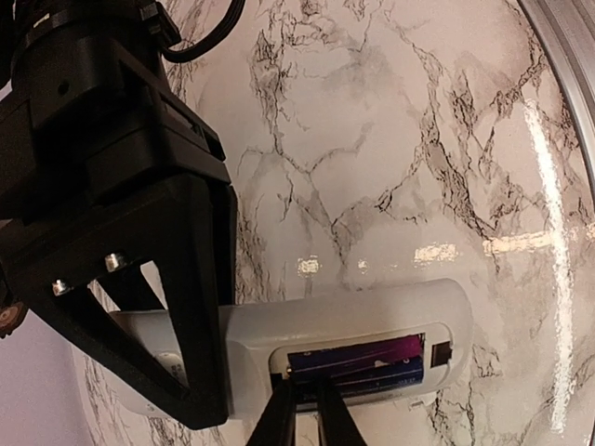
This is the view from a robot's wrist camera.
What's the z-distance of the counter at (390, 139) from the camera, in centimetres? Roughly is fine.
It's 19 cm away.
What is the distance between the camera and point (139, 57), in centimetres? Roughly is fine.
I'd estimate 8 cm.
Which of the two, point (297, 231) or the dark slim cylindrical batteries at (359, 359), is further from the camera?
Point (297, 231) lies farther out.
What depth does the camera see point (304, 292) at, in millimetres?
Close to 212 mm.
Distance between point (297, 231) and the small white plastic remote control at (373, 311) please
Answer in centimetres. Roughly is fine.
Estimated: 13 cm.
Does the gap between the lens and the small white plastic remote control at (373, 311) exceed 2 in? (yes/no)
Yes.
